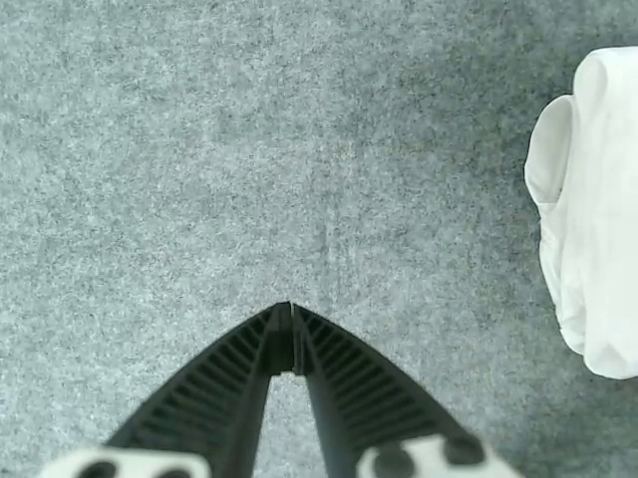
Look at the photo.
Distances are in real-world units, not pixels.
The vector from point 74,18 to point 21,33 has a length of 0.035 m.
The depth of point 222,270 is 0.261 m.
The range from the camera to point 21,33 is 0.258 m.
